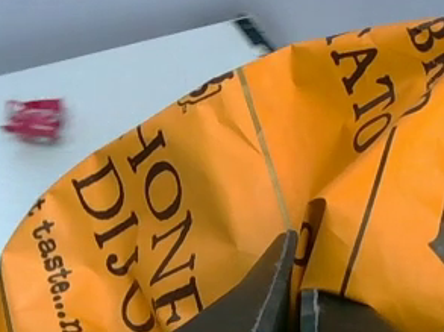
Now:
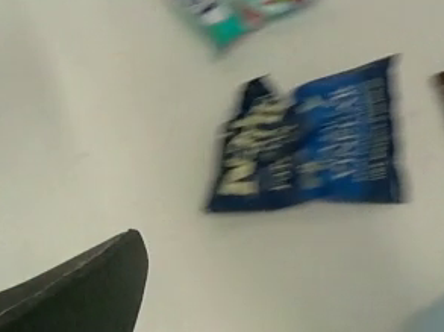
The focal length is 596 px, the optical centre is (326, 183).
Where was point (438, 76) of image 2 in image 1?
hidden
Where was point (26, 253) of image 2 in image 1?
out of view
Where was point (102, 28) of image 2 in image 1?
hidden
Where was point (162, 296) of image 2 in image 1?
out of view
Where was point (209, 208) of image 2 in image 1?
out of view
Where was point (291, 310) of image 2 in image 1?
out of view
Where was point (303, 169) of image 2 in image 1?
out of view
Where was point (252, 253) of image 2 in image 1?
out of view
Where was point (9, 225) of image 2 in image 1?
out of view
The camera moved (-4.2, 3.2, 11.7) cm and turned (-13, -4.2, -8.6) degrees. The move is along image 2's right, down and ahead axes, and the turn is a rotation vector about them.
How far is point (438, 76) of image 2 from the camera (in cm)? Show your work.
Same point in image 1: hidden, so can't triangulate
Depth ≈ 64.9 cm
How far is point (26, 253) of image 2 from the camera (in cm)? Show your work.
Same point in image 1: out of view, so can't triangulate
Depth ≈ 49.4 cm
